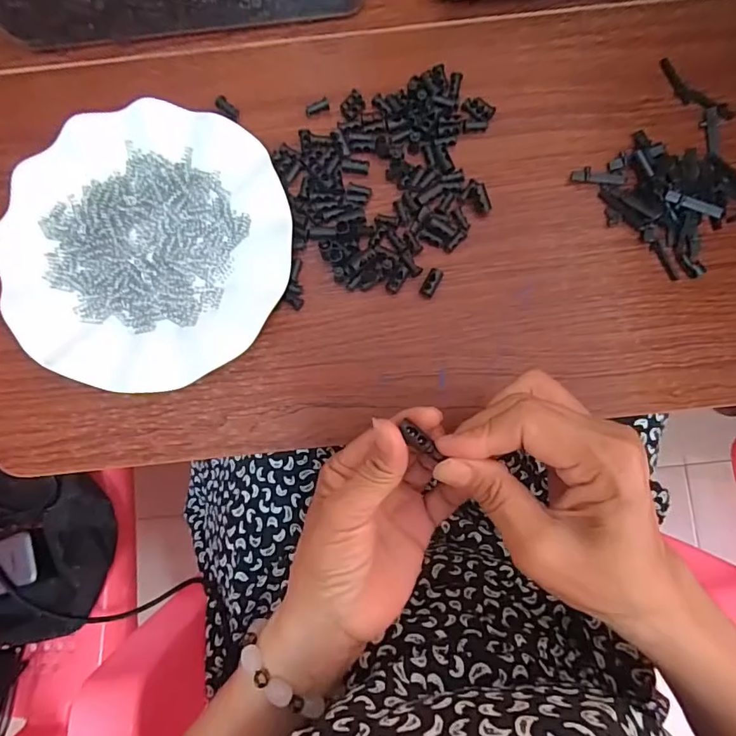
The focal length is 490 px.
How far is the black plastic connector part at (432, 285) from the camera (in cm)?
32.7
